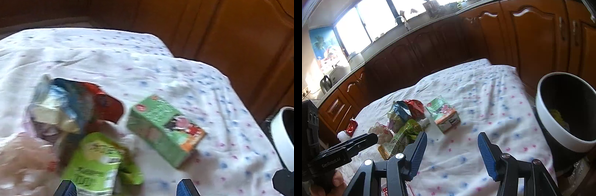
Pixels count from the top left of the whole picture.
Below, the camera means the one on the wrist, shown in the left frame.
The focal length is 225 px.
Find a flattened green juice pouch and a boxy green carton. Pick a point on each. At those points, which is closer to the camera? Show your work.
Flattened green juice pouch: at (95, 189), depth ≈ 18.4 cm
Boxy green carton: at (164, 129), depth ≈ 24.2 cm
Depths: 18.4 < 24.2
Closer to the camera: flattened green juice pouch
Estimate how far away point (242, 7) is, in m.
0.62
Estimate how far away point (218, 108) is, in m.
0.34
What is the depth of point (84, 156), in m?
0.21
